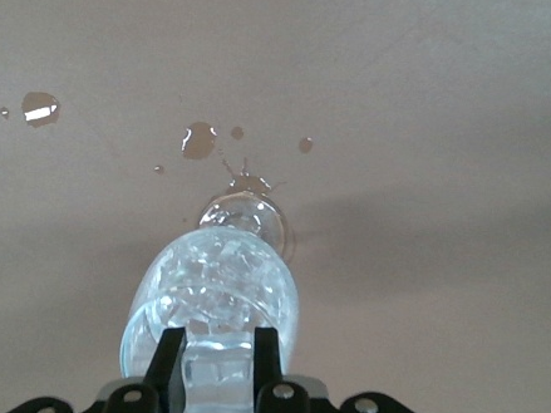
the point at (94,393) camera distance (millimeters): 403
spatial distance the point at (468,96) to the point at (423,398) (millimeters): 238
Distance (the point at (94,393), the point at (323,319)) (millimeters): 199
